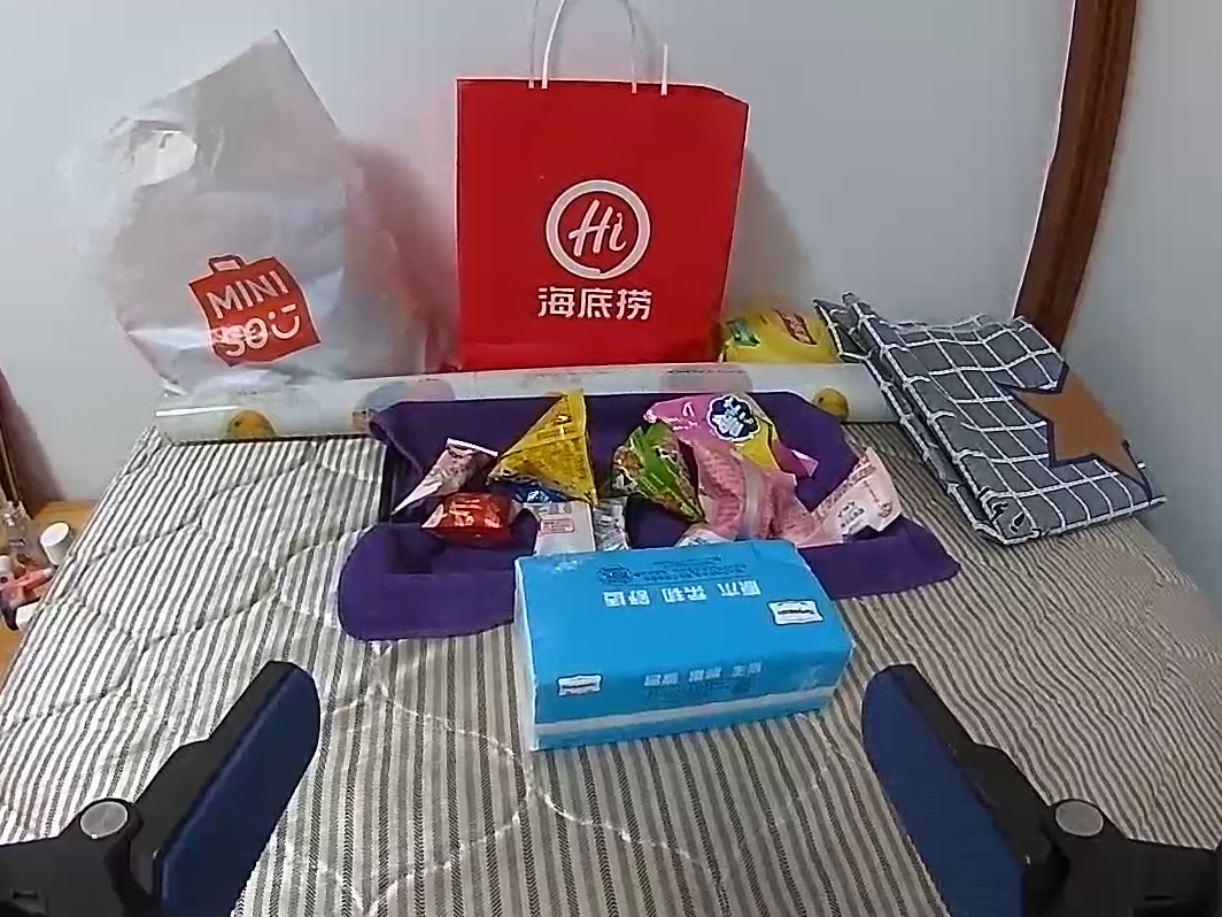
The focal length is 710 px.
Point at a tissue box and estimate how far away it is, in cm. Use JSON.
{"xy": [632, 642], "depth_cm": 30.8}
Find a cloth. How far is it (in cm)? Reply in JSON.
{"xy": [408, 580], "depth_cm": 36.3}
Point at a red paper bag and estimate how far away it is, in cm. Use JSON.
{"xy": [593, 192], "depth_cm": 52.8}
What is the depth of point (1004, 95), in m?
0.601
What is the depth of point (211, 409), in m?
0.507
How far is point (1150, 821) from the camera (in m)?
0.265
